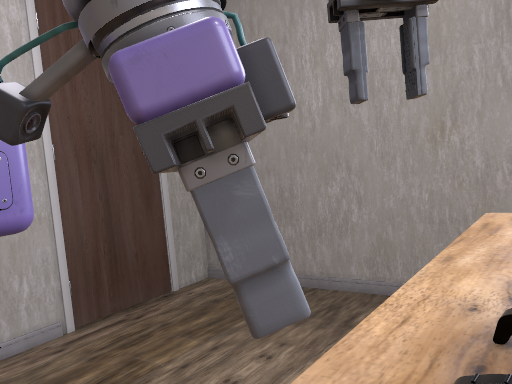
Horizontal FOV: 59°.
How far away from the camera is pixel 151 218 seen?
3.160 metres

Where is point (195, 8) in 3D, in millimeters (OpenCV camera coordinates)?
(-26, -79, 193)

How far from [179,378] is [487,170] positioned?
6.056ft

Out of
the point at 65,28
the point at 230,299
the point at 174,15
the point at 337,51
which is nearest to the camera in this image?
the point at 174,15

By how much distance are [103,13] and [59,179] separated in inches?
104.60

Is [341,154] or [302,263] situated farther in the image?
[302,263]

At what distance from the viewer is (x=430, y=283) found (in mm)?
450

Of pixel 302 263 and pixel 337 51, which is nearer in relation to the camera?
pixel 337 51

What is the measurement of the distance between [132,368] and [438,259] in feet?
6.089

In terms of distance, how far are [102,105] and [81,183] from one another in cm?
52.6

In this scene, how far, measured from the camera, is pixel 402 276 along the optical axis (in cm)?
269.4

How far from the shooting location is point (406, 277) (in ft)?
8.794

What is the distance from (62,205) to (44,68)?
78.9 centimetres

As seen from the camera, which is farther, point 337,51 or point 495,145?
point 337,51

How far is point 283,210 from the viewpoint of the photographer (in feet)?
10.290

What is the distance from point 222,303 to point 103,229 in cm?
89.1

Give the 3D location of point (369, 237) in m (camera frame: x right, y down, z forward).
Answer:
(0.704, 0.282, 2.789)

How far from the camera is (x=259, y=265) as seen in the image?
19.5 centimetres

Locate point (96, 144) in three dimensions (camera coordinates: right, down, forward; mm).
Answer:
(-1001, -298, 2823)

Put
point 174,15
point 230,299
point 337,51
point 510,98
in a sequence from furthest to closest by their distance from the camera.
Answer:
point 230,299 → point 337,51 → point 510,98 → point 174,15

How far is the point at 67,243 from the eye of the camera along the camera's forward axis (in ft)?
8.661

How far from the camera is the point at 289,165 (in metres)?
3.068

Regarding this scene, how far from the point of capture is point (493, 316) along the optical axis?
0.351 metres
